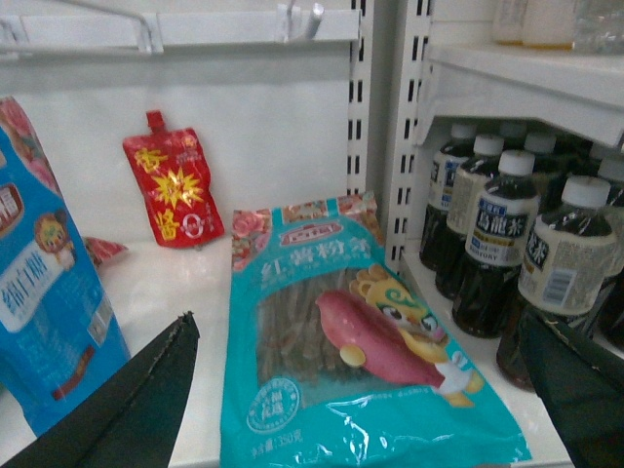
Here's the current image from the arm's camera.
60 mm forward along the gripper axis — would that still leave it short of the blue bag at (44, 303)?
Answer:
Yep
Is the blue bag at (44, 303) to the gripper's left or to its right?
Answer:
Left
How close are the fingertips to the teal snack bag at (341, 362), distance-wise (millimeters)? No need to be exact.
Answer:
211 mm
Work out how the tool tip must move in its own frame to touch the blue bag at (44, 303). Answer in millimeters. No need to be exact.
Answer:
Left: 198 mm; down: 100 mm; forward: 136 mm
